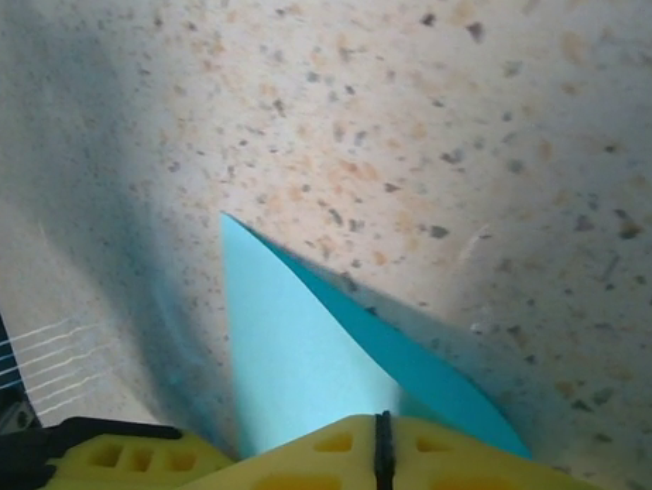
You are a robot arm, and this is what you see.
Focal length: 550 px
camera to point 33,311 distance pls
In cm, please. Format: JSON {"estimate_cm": 45.6}
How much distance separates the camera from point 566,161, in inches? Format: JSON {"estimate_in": 2.6}
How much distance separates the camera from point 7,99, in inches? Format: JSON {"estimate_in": 11.9}
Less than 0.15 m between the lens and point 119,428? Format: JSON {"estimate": false}
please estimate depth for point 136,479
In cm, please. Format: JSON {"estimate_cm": 17.5}
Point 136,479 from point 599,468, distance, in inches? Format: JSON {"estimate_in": 5.7}
